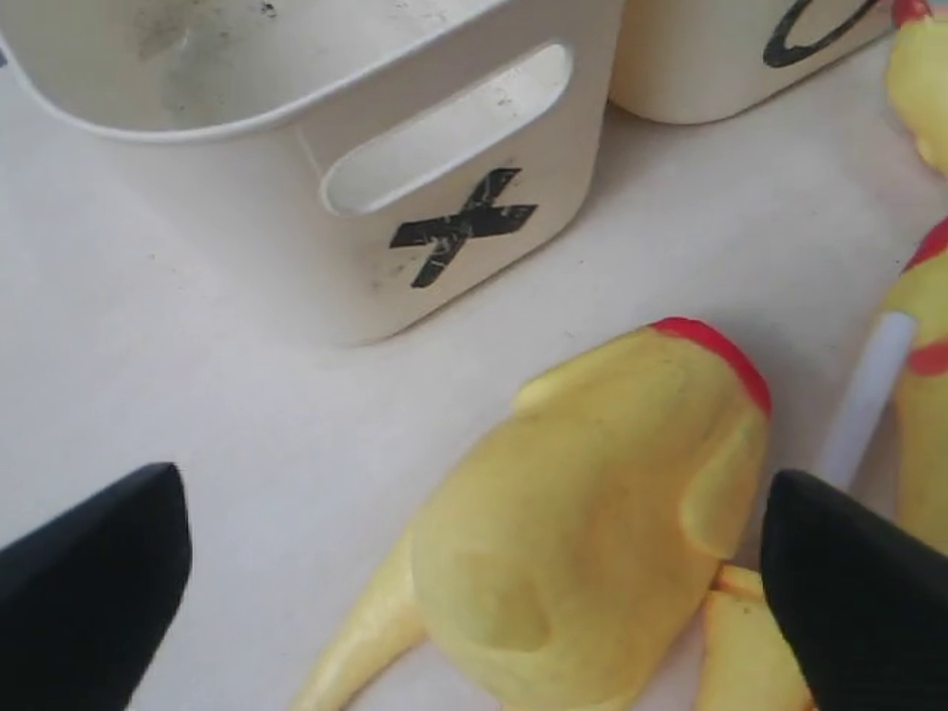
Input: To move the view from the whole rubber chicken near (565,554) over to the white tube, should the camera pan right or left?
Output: Right
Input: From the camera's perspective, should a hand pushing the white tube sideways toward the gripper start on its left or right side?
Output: Right
